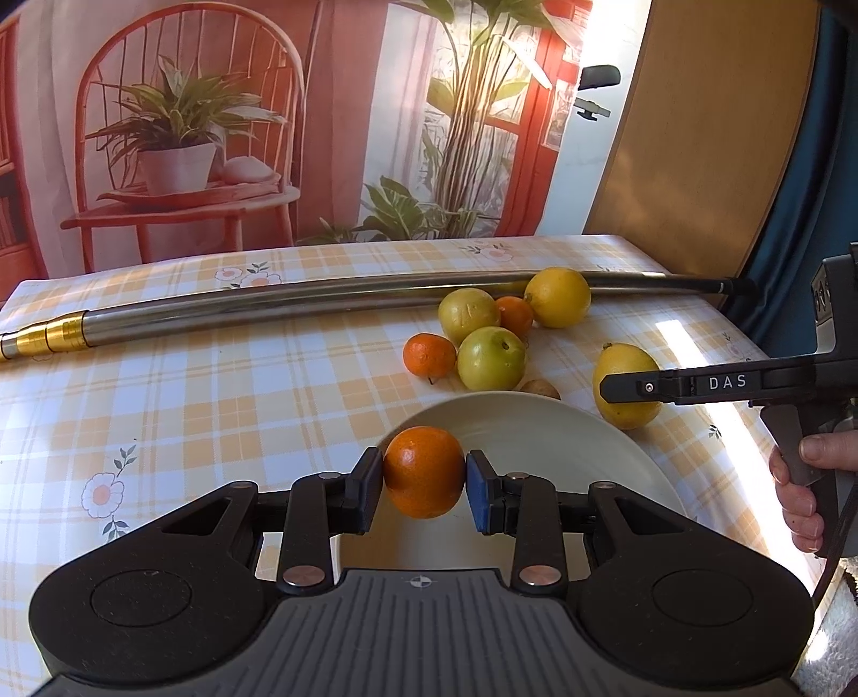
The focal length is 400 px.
<question>Is the small orange at pixel (427,354) narrow enough to fit between gripper fingers opened all the way to 1.9 inches?
Options: Yes | No</question>
<answer>Yes</answer>
<question>Relative to the plate at pixel (543,436), where is the small orange at pixel (427,354) along the camera's left/right, up/down and forward/back axes?
Options: 2.9 inches to the right, then 2.0 inches down, then 0.8 inches forward | 2.9 inches to the left, then 2.0 inches up, then 0.8 inches forward | 2.9 inches to the left, then 2.0 inches down, then 0.8 inches forward | 2.9 inches to the right, then 2.0 inches up, then 0.8 inches forward</question>
<answer>2.9 inches to the left, then 2.0 inches up, then 0.8 inches forward</answer>
